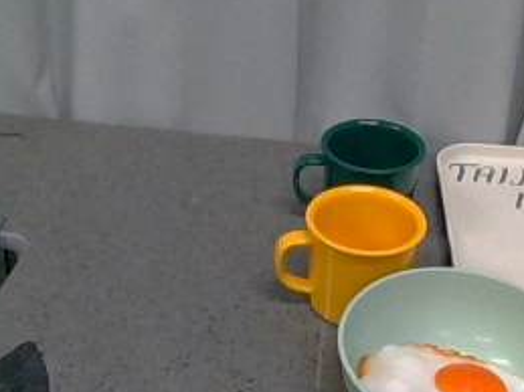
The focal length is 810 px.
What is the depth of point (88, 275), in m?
0.556
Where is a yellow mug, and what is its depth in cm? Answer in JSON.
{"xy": [367, 229], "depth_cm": 53.1}
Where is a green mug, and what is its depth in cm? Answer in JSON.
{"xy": [393, 154], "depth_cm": 60.6}
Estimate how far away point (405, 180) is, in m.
0.561
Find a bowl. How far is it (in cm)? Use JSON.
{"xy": [474, 314], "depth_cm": 48.0}
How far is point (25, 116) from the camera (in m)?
0.753
